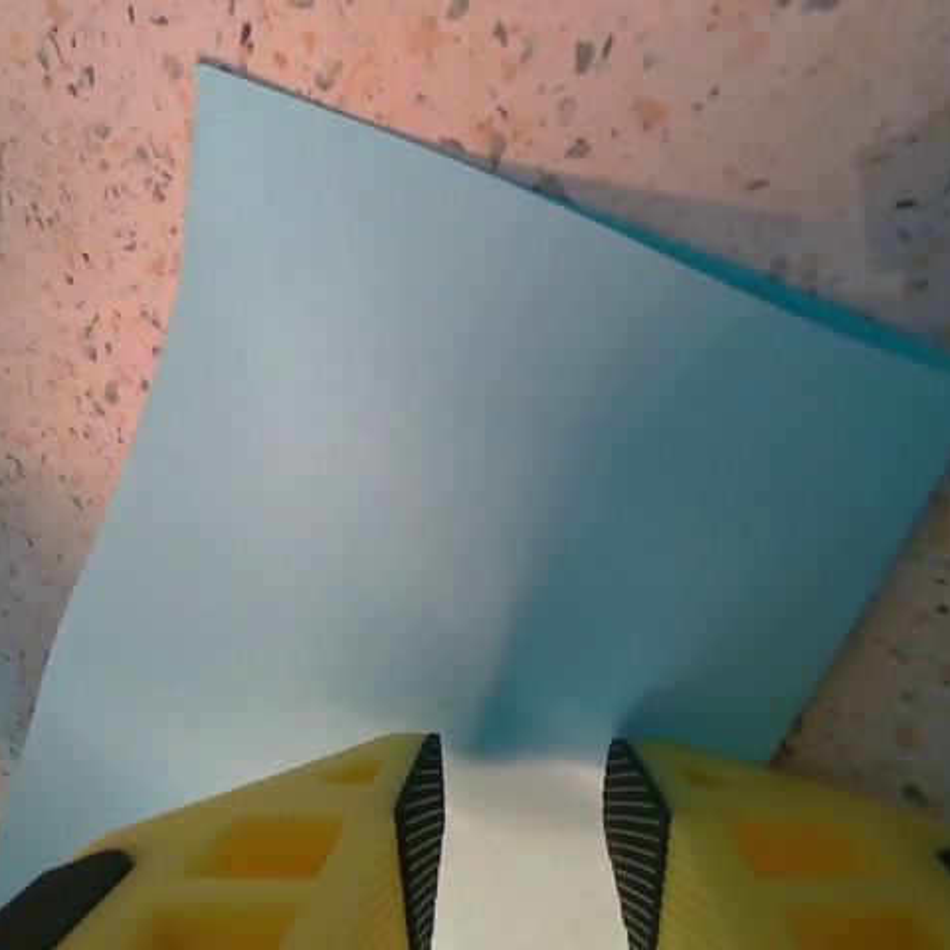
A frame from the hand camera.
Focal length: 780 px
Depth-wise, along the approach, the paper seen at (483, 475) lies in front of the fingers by 0.5 inches.
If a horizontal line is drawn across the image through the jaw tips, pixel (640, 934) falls below it.
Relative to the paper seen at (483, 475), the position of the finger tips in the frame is lower.
